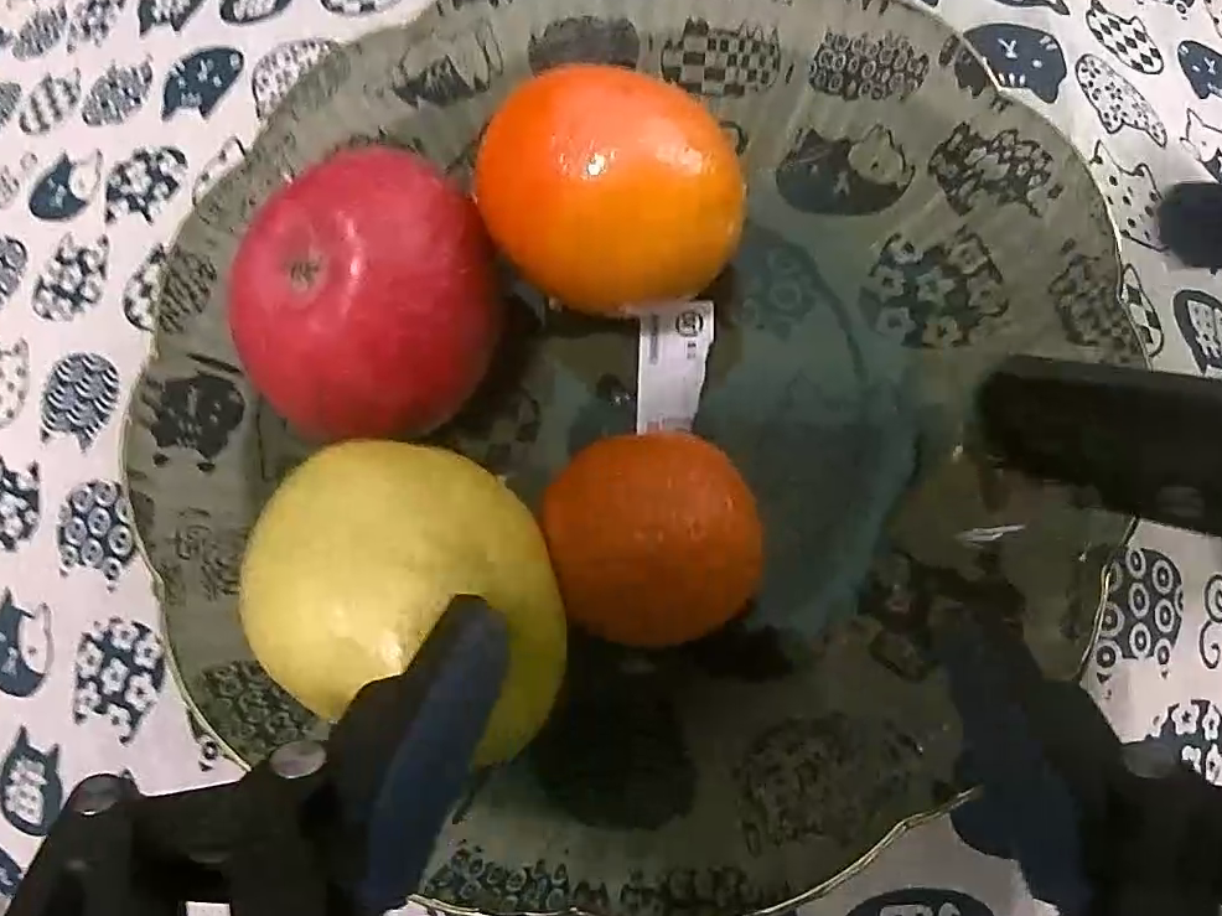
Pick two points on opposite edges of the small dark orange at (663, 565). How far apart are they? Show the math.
Actual size ≈ 4.5 cm
Endpoints: (622, 435), (688, 643)
Apparent size = √((688 − 622)² + (643 − 435)²) = 218 px
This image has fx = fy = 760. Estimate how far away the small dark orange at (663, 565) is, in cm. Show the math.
Distance = focal length × actual size / apparent size = 760 × 4.5 / 218 = 15.7 cm
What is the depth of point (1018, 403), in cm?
10.3
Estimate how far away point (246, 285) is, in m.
0.147
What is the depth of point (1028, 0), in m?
0.233
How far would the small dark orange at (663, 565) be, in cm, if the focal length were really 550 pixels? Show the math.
Distance = focal length × actual size / apparent size = 550 × 4.5 / 218 = 11.4 cm
